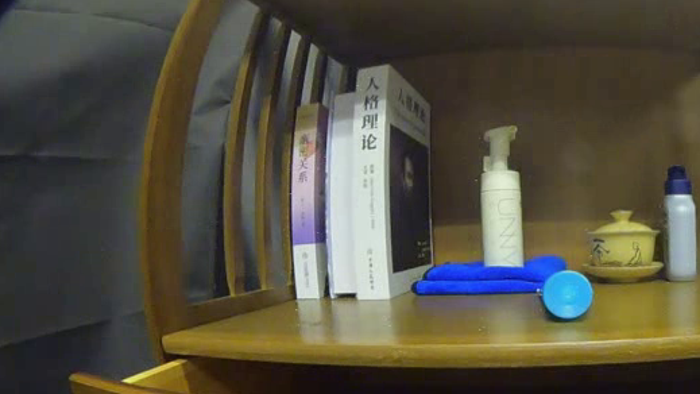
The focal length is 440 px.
Q: Distance of the blue cloth @ 486,274 from camera < 0.7 m?
A: Yes.
Q: Which sits in front relative to the camera, the lidded cup @ 623,244 or the tabletop @ 533,327? Use a full sentence.
A: Between the lidded cup @ 623,244 and the tabletop @ 533,327, the lens is nearest to the tabletop.
Q: Given the spot at pixel 555,80 and the pump bottle @ 503,201, return the one closer to the camera. Use a full sentence.
A: For the spot at pixel 555,80 versus the pump bottle @ 503,201, closer to the camera is the pump bottle @ 503,201.
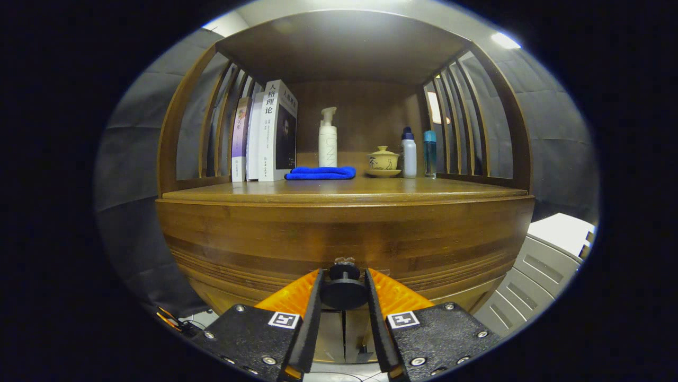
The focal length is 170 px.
Q: Distance of the folded blue cloth @ 320,172 from camera < 0.5 m?
A: Yes.
Q: Which sits in front relative to the camera, the dark cap @ 408,133 or the spot at pixel 311,291? Use a full sentence.
A: Between the dark cap @ 408,133 and the spot at pixel 311,291, the lens is nearest to the spot at pixel 311,291.
Q: Given the dark round drawer knob @ 344,289 and the white pump bottle @ 327,138, return the one closer to the camera. Use a full sentence.
A: For the dark round drawer knob @ 344,289 versus the white pump bottle @ 327,138, closer to the camera is the dark round drawer knob.
